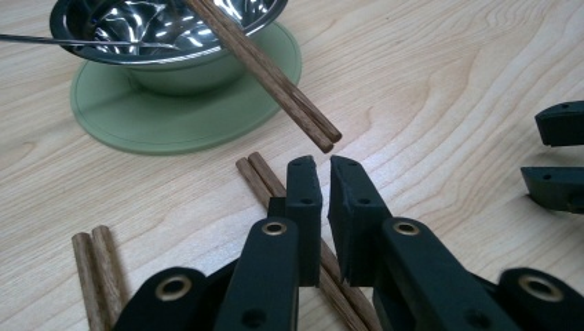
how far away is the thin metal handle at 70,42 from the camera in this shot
The z-distance from the camera to the thin metal handle at 70,42 is 142mm.
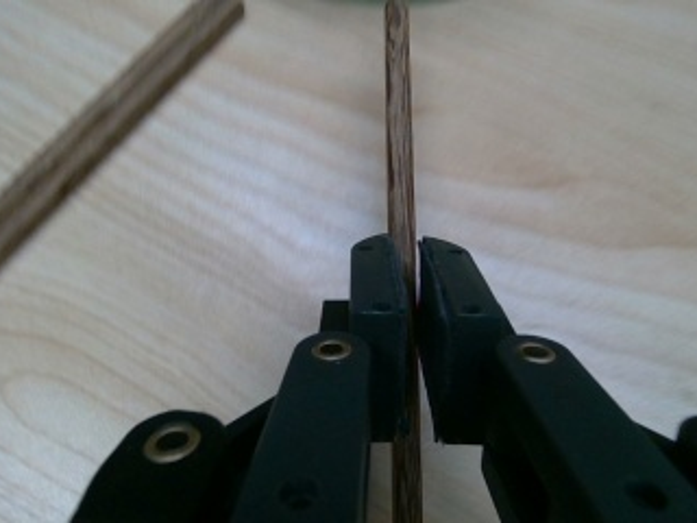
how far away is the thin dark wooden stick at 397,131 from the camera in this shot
The z-distance from the camera to the thin dark wooden stick at 397,131 is 116mm.
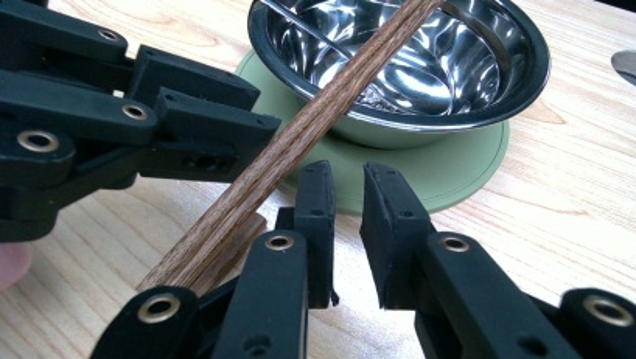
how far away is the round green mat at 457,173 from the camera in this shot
The z-distance from the camera to the round green mat at 457,173 is 168mm.
